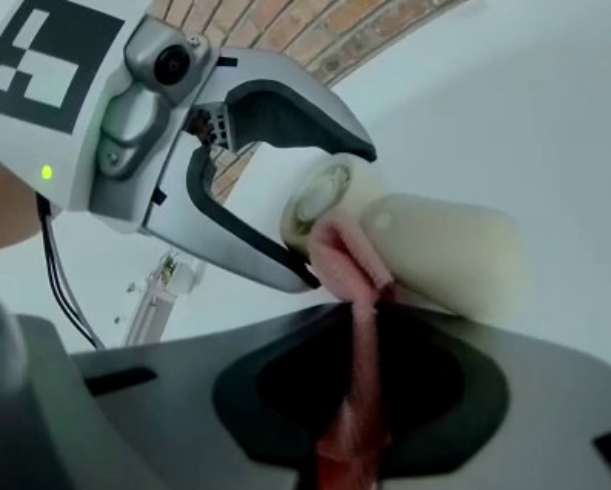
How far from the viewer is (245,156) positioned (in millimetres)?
770

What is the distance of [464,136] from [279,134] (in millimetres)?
130

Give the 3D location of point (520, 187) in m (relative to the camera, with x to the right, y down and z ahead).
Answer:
(0.103, -0.023, 0.079)

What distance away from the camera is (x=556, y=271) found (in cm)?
5.9

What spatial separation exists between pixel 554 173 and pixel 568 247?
3.9 centimetres

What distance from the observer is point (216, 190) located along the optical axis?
3.528 ft

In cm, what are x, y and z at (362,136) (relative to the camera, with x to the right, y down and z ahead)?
(3.3, -6.6, 12.8)

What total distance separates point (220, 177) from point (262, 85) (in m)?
0.926

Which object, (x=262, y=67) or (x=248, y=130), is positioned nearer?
(x=262, y=67)

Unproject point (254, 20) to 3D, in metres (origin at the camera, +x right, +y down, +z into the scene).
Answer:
(-0.136, -0.436, 0.345)

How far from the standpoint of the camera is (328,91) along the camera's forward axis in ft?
0.394

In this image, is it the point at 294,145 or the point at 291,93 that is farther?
the point at 294,145

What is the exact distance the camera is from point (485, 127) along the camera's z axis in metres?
0.105

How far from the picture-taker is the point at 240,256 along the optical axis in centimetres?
11.9

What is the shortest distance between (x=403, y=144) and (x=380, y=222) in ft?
0.344

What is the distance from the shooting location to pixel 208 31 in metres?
0.394

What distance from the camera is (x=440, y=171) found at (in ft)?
0.411

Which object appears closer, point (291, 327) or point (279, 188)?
point (291, 327)

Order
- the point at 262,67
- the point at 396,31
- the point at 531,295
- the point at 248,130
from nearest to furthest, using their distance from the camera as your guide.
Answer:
1. the point at 531,295
2. the point at 262,67
3. the point at 248,130
4. the point at 396,31

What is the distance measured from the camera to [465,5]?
17.3 centimetres

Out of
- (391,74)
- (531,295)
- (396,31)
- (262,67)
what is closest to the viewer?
(531,295)

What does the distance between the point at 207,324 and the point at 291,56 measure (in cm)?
50.5

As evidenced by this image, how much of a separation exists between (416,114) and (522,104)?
0.097 meters
